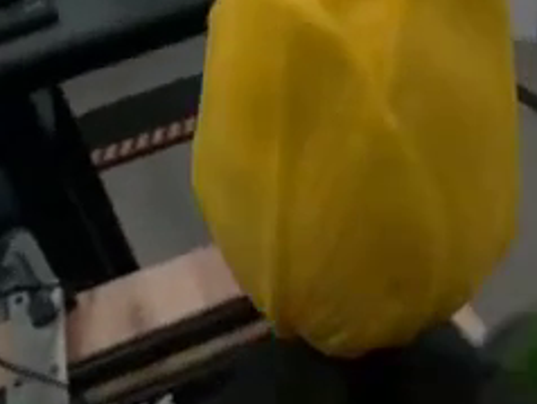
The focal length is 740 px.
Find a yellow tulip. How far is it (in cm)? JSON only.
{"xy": [357, 109], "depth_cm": 7.6}
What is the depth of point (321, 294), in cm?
8.2
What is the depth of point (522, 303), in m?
1.710
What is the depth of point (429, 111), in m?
0.078
